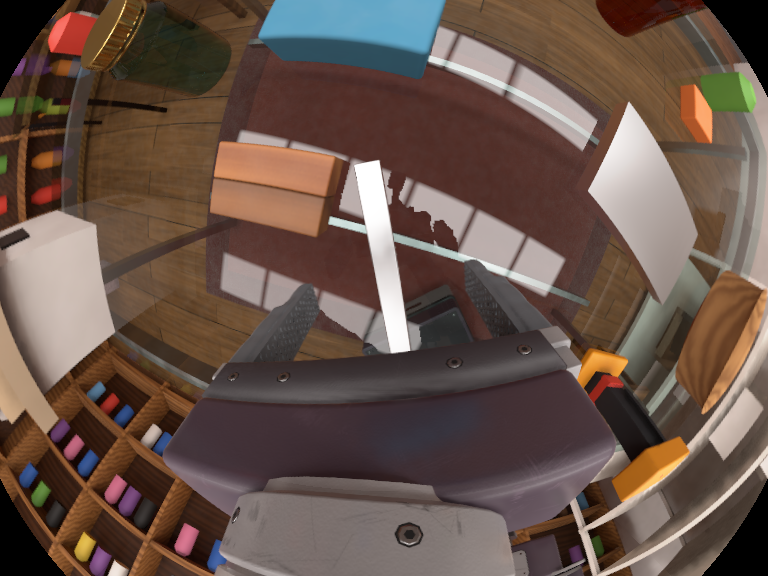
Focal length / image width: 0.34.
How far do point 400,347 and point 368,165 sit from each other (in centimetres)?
16.2

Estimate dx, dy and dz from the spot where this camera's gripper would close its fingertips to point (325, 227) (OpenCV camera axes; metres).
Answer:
(-0.049, -0.047, 0.010)

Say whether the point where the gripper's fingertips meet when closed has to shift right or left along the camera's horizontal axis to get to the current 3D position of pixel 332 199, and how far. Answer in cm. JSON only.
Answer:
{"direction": "left", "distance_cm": 4.3}

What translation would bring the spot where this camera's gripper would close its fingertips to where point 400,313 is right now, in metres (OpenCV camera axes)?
(0.011, 0.023, 0.040)

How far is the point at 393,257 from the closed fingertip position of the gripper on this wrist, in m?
0.031

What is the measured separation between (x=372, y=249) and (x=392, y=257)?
0.017 meters

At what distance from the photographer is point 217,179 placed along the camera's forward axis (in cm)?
16.2

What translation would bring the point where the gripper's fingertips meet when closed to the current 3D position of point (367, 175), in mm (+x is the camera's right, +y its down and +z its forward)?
(-16, -84, -4)

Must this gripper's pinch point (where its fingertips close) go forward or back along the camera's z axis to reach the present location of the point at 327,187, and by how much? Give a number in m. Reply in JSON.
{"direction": "back", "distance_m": 0.020}

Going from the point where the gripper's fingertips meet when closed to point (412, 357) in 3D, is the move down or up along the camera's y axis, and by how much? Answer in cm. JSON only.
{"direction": "down", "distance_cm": 2.1}

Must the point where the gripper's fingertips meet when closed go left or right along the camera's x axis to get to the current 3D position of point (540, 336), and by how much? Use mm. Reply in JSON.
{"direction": "right", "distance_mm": 44}

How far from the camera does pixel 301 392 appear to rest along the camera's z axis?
0.064 m

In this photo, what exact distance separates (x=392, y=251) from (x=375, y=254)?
0.045 ft

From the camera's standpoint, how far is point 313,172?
161 millimetres

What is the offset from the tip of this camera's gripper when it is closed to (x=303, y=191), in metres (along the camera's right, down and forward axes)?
(-0.060, -0.067, -0.019)

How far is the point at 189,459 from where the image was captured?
41 millimetres

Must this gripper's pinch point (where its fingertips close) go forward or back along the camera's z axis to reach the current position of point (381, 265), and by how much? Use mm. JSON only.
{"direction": "forward", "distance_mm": 23}

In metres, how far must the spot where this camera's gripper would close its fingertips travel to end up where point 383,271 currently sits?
0.029

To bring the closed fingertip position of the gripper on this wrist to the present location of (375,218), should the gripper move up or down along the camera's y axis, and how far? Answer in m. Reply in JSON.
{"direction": "up", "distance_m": 0.053}

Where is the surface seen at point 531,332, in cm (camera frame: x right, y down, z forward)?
(4.5, 1.4, 7.0)
